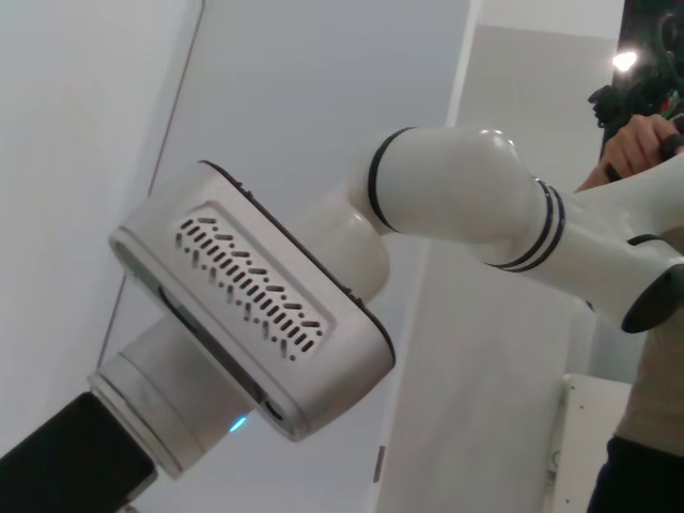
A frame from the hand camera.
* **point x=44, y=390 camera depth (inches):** 31
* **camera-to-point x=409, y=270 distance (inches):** 34
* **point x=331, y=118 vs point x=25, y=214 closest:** point x=25, y=214
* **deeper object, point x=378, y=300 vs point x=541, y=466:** point x=541, y=466
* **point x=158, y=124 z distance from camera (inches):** 36
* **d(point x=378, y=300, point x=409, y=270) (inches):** 2
